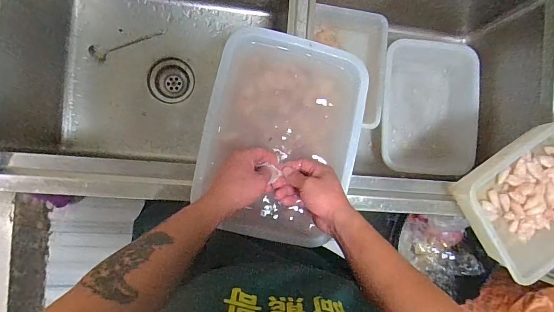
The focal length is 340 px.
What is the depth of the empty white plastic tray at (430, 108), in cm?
89.6
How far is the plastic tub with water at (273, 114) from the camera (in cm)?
58.2
